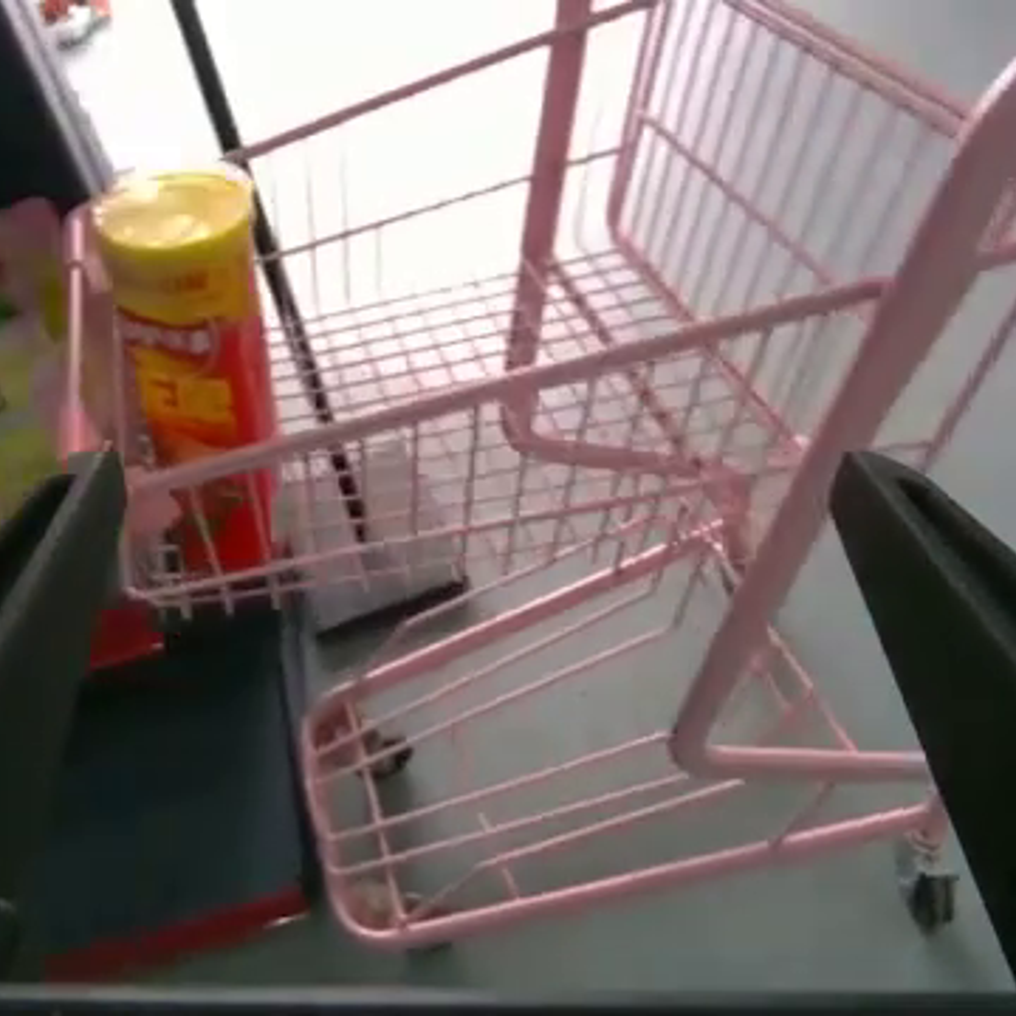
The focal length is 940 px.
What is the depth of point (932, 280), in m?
0.38
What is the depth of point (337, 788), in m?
1.03
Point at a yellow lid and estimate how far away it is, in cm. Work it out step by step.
Position in the image: (165, 213)
Opposite edges: (94, 220), (251, 205)
Span in the image = √((251 - 94)² + (220 - 205)²) = 158 px
Real span ≈ 6.7 cm
Distance from the camera = focal length × real span / span in the image = 940 × 6.7 / 158 = 39.9 cm
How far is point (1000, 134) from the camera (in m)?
0.34
